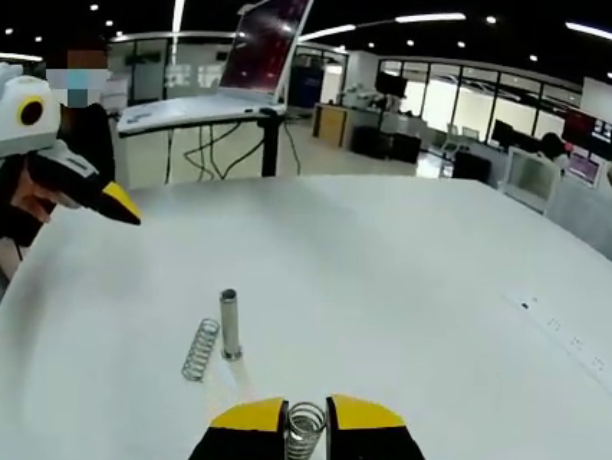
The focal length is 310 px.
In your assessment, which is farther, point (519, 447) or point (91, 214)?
point (91, 214)

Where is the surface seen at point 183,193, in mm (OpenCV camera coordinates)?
(-213, -68, 502)

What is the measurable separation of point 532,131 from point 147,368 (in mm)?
6057

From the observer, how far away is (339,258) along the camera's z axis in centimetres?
35.9

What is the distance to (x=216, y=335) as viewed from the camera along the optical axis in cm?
22.2

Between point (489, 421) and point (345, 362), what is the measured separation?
126mm

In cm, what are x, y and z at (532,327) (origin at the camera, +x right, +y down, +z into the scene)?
(26.5, 10.2, 26.9)

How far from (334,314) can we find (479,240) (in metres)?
0.35

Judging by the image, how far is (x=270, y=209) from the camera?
0.47m

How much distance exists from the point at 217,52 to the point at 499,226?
5653mm

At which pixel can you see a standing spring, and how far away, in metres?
[303, 439], 0.102 metres

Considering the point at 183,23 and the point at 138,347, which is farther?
the point at 183,23

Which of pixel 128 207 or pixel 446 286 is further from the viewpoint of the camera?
pixel 446 286

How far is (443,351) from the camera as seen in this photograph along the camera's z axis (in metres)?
0.23

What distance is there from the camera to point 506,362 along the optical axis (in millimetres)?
219

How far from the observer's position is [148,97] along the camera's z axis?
459.4cm

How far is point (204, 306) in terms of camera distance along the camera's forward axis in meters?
0.25

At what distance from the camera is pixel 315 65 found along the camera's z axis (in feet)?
17.63
